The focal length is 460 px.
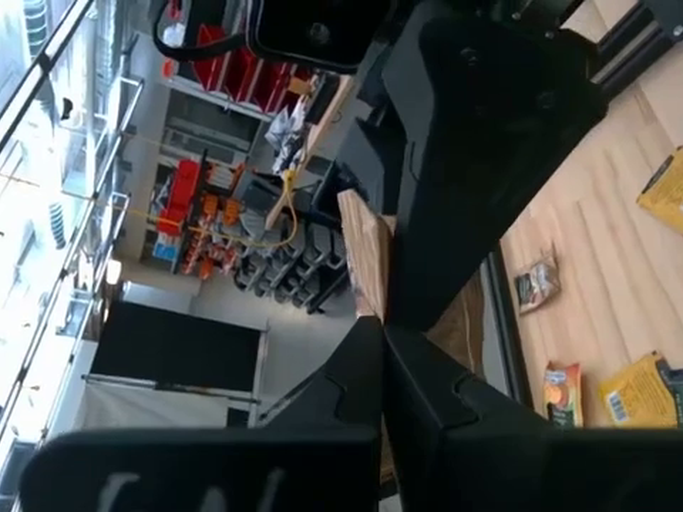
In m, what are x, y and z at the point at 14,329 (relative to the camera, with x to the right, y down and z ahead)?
(-3.316, 0.743, 4.606)

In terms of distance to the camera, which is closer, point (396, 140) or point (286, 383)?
point (396, 140)

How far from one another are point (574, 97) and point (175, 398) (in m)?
5.53

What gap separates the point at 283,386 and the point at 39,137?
3.43 metres

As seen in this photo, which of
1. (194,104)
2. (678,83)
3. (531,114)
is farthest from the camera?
(194,104)

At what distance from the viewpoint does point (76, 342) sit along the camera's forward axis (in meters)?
4.96

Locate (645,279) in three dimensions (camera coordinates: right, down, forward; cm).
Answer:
(30.0, 2.3, 45.3)

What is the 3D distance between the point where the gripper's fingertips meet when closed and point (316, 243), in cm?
336.1

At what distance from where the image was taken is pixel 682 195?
434 millimetres

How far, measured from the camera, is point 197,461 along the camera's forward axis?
0.117 feet

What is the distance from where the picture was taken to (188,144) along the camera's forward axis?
531.0cm

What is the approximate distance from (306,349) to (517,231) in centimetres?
368.6

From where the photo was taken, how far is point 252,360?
5508 mm

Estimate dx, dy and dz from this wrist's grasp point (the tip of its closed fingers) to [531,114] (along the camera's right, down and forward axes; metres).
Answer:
(0.043, -0.059, 0.017)

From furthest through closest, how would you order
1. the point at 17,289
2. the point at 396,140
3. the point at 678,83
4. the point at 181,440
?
the point at 17,289 > the point at 678,83 > the point at 396,140 > the point at 181,440

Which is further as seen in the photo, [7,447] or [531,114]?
[7,447]

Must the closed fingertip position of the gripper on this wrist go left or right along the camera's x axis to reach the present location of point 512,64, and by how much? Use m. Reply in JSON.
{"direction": "right", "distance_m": 0.036}

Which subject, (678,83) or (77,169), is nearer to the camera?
(678,83)

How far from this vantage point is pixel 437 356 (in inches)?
3.27

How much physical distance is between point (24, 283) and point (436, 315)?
18.720 ft

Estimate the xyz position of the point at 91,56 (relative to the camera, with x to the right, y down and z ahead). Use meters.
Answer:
(-2.591, -2.074, 4.739)

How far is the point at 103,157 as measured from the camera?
495.7cm

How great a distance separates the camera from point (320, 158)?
3202 mm

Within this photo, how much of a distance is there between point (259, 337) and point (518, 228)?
526.4 centimetres

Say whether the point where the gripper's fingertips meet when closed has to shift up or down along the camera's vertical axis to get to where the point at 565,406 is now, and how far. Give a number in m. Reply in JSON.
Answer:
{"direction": "down", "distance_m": 0.139}

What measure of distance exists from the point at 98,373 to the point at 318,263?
300.6 centimetres

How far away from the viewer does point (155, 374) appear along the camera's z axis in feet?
16.55
